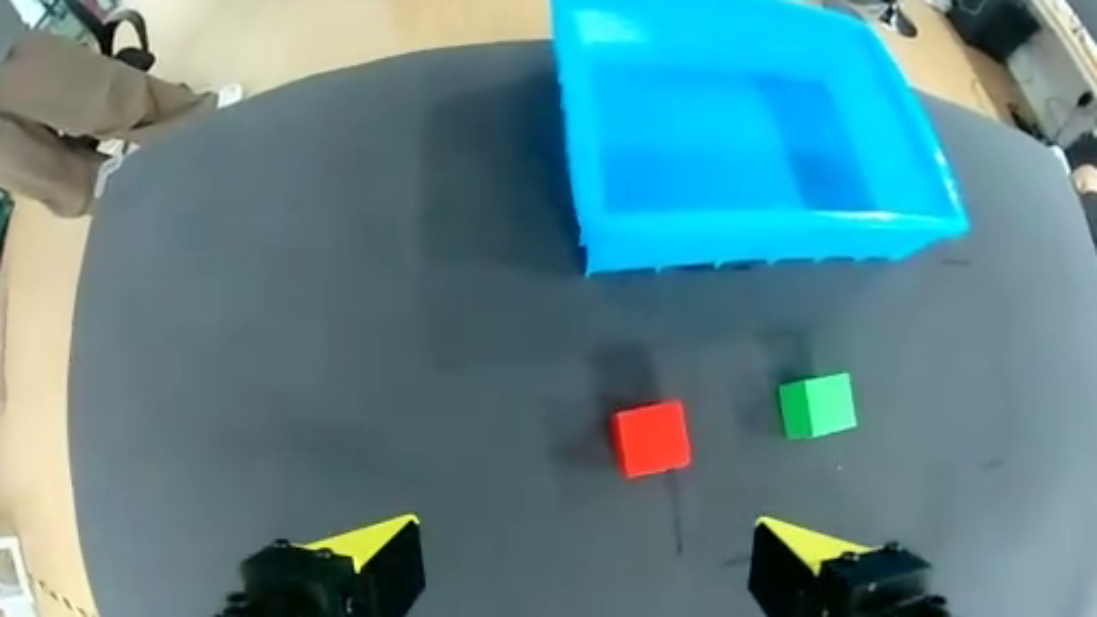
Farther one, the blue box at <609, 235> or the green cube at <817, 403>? It's the green cube.
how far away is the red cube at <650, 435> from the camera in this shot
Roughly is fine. About 20 centimetres from the camera.
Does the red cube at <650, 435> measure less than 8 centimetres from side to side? yes
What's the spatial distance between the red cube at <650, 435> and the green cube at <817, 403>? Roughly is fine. 9 centimetres or so.
